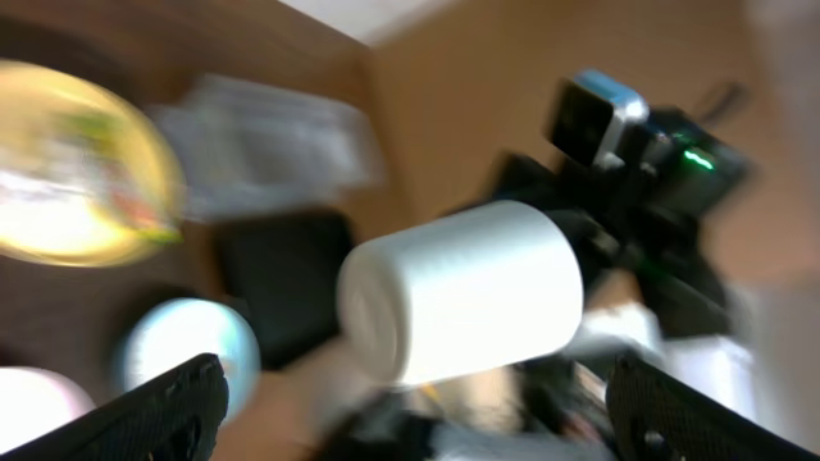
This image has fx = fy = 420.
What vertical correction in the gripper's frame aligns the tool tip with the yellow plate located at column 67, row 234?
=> Shift 9.4 cm down.
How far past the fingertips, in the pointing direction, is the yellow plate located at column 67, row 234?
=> Roughly 25.9 cm ahead of the tips.
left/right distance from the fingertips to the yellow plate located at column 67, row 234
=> 31.0 cm left or so.
